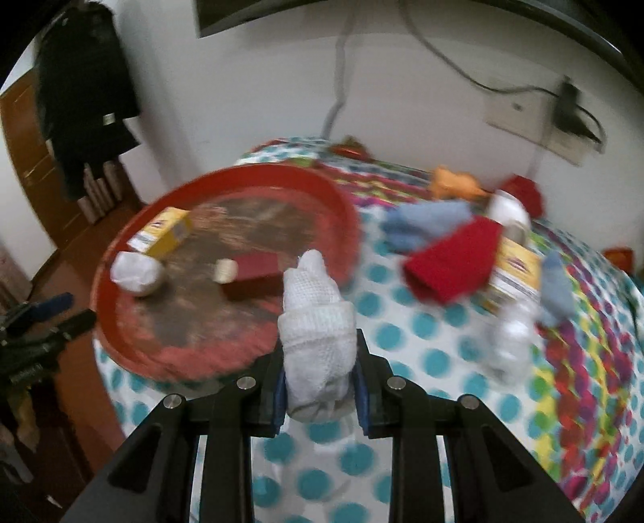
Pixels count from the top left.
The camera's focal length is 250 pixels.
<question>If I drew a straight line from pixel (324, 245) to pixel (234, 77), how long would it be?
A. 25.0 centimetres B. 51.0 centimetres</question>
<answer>B</answer>
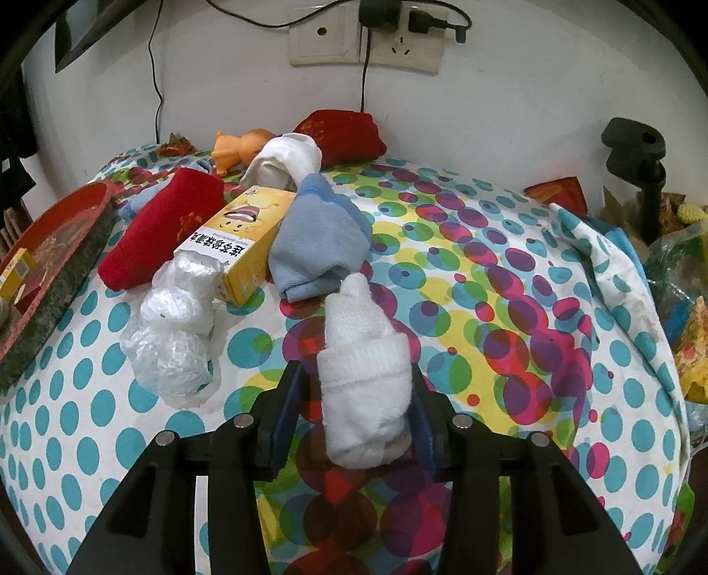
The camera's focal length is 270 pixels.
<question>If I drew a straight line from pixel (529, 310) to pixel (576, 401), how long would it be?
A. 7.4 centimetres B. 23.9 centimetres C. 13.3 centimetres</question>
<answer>A</answer>
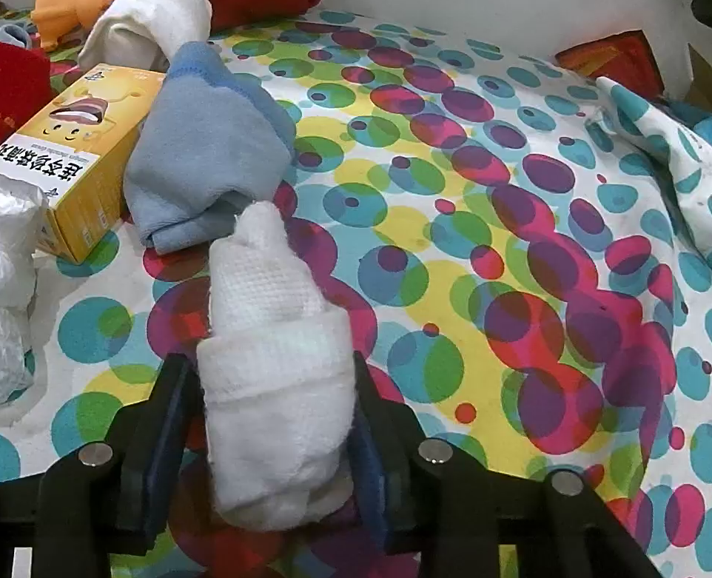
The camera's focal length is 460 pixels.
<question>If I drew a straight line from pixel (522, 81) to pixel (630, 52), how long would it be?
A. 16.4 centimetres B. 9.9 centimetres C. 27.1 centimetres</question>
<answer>B</answer>
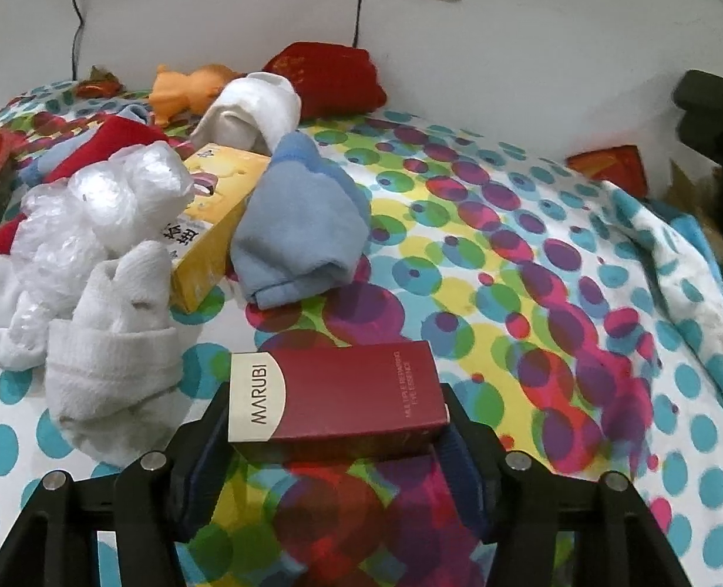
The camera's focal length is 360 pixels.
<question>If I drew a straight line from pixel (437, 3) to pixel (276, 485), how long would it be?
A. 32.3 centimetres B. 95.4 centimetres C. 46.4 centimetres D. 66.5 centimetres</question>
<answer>A</answer>
